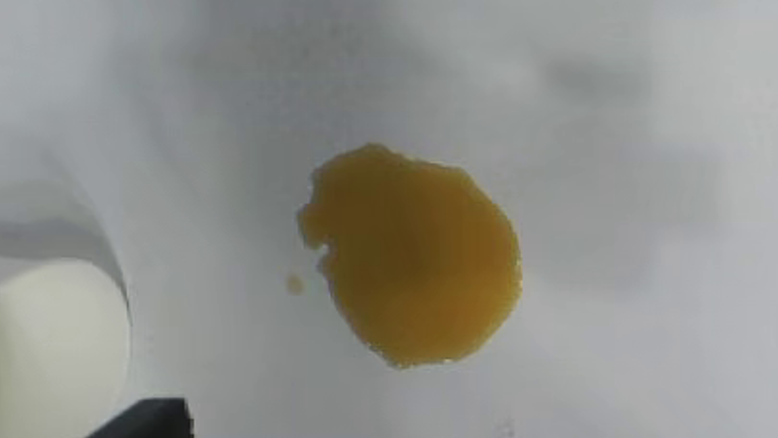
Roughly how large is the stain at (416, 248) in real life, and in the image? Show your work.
Physical span: about 6.2 cm
Edges: (366, 146), (468, 355)
Apparent span = sqrt((468 - 366)^2 + (355 - 146)^2) = 233 px
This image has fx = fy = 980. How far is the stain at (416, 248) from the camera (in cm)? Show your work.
Depth = focal length * physical span / apparent span = 980 * 6.2 / 233 = 26.1 cm
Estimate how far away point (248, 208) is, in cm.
27.6
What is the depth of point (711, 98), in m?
0.24
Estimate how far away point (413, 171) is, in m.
0.26
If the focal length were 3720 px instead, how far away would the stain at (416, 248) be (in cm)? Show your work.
Depth = focal length * physical span / apparent span = 3720 * 6.2 / 233 = 99.0 cm
